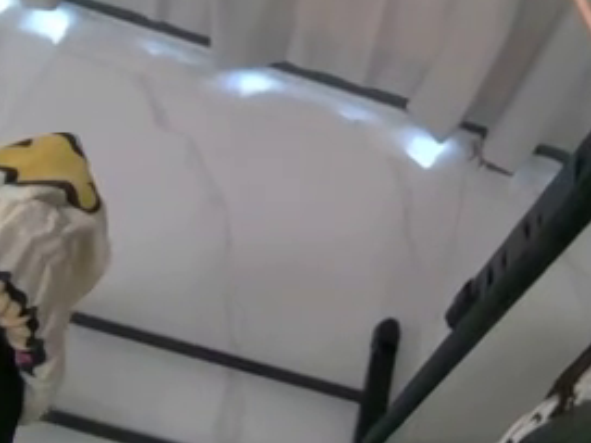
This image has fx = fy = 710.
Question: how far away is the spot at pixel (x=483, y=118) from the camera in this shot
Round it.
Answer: Approx. 1.23 m.

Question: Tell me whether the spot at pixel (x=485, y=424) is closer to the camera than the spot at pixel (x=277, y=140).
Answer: Yes.

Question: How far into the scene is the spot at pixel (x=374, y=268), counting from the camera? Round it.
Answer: Approx. 1.17 m.

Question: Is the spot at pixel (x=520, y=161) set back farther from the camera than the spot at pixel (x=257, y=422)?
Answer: Yes.

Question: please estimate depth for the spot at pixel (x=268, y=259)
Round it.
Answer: Approx. 1.15 m.

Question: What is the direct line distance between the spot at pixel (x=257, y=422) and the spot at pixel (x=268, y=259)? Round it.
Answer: Approx. 0.26 m.

